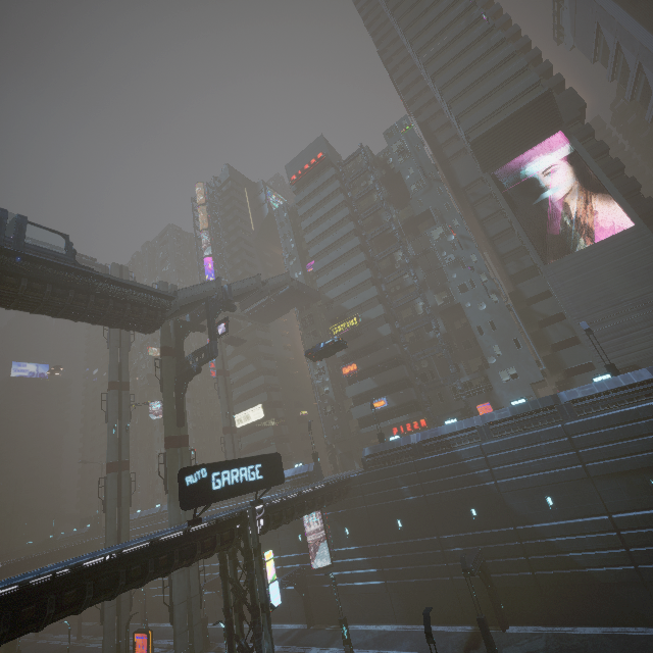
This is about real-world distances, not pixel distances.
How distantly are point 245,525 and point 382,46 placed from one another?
78031mm

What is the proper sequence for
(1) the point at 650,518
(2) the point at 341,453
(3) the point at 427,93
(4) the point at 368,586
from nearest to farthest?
(1) the point at 650,518, (4) the point at 368,586, (2) the point at 341,453, (3) the point at 427,93

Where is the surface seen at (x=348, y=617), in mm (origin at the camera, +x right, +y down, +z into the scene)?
(2016, 26766, 30000)

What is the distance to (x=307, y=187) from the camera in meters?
58.3

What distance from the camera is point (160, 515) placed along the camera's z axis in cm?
4897

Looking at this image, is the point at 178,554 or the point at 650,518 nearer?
the point at 178,554

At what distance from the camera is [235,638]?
66.3ft

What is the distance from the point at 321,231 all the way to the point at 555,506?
149 feet

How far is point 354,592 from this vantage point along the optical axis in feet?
98.2

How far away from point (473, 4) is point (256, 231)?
169 ft

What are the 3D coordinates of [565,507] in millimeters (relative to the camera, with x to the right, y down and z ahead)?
(16832, 12740, 22969)

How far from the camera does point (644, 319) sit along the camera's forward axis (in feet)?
101

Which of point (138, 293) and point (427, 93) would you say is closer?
point (138, 293)

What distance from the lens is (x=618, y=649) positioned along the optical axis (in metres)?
18.6

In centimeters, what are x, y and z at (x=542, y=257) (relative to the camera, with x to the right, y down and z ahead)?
(3522, -1124, 5328)

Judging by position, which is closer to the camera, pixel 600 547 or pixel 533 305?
pixel 600 547

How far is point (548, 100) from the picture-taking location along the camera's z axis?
37156 millimetres

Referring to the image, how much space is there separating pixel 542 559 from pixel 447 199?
41.3m

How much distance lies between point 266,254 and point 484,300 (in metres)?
51.7

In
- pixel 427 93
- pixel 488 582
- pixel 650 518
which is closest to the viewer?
pixel 650 518

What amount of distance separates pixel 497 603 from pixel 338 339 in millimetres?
23269

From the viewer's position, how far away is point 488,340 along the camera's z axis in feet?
129

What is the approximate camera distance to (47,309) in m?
23.2
